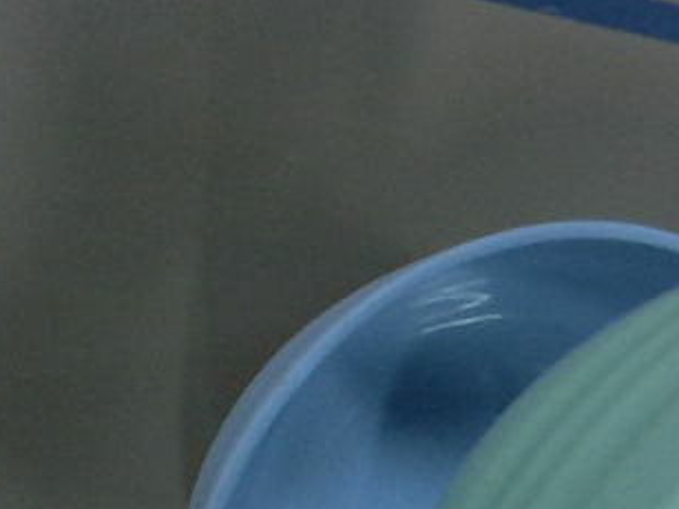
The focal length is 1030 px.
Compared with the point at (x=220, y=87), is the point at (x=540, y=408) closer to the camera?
yep
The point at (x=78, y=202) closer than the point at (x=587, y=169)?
yep
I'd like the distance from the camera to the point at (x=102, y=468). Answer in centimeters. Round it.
It's roughly 23 centimetres from the lens.
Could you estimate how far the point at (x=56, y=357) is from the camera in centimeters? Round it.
I'd estimate 22 centimetres.
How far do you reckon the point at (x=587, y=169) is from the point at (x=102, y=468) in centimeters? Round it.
My estimate is 14 centimetres.
